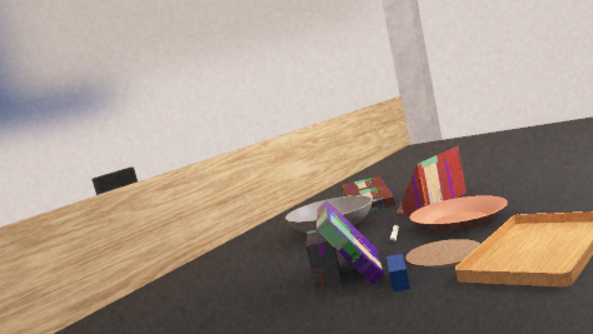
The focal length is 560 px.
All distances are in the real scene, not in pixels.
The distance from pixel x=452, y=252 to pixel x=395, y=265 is 11.4 cm.
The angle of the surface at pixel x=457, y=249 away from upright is 90°.
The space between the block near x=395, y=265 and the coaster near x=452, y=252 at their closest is 1.9 cm.
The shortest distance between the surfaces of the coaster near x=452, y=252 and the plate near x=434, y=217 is 3.1 cm.
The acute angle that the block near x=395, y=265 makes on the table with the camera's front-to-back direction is 8°.
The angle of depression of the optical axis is 7°.
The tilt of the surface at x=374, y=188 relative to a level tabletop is 9°.
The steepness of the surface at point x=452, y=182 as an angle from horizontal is 90°.
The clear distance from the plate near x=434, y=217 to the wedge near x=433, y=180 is 1.7 cm.
